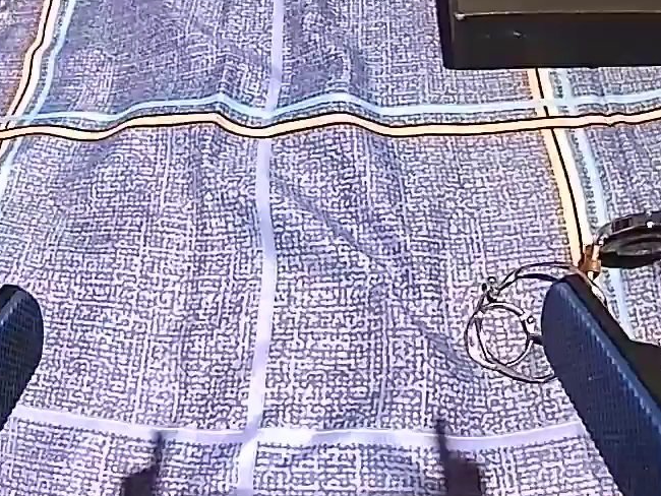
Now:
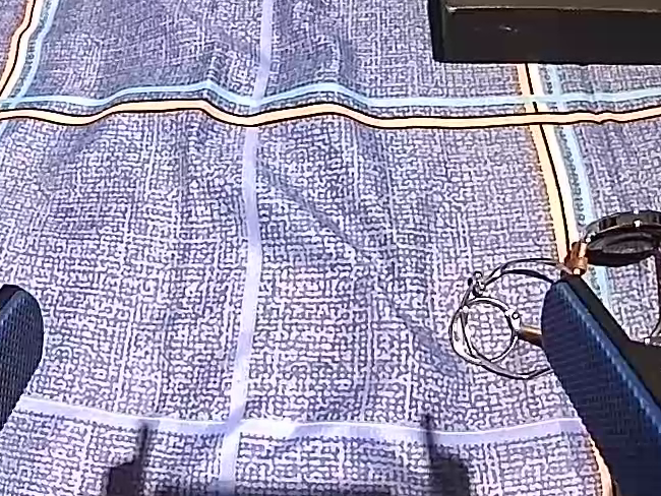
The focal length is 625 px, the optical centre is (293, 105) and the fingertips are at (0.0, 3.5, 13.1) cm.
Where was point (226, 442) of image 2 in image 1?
[243, 451]
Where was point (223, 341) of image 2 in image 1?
[239, 351]
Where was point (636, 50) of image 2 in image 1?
[645, 51]
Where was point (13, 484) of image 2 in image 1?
out of view
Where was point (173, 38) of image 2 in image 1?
[184, 52]
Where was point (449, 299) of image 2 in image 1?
[463, 305]
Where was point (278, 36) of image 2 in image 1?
[288, 47]
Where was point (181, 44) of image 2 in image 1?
[192, 58]
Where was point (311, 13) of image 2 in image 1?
[321, 24]
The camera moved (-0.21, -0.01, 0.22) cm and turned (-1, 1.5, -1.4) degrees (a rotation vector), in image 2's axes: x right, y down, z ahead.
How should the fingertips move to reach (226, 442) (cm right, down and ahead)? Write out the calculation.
In image 1: (243, 451)
Lens distortion: too large to triangulate
Estimated depth ≈ 21.6 cm
Right of the camera ≈ -2.6 cm
Down from the camera ≈ 13.0 cm
Offset = (right, down, depth) - fingertips = (-2.6, 13.0, 21.6) - (0.0, 3.5, 13.1) = (-2.6, 9.5, 8.5) cm
Between the fingers? no
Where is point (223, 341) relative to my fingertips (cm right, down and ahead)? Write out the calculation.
In image 1: (239, 351)
Lens distortion: too large to triangulate
Estimated depth ≈ 24.4 cm
Right of the camera ≈ -2.9 cm
Down from the camera ≈ 9.7 cm
Offset = (right, down, depth) - fingertips = (-2.9, 9.7, 24.4) - (0.0, 3.5, 13.1) = (-2.9, 6.2, 11.3) cm
Between the fingers? no
